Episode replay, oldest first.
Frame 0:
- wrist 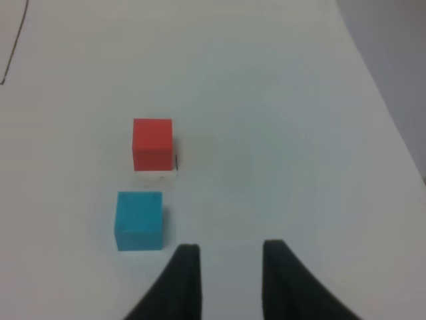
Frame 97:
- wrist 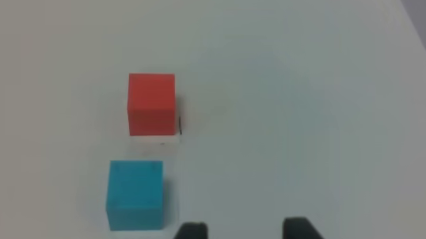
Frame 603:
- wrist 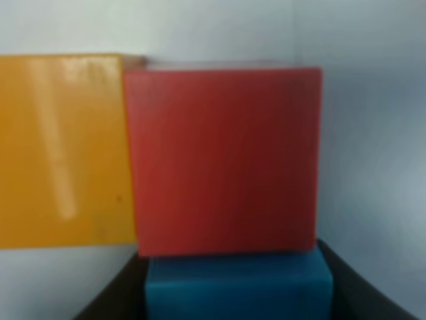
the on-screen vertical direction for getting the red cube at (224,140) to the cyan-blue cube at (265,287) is down
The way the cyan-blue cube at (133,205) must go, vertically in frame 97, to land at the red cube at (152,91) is up.
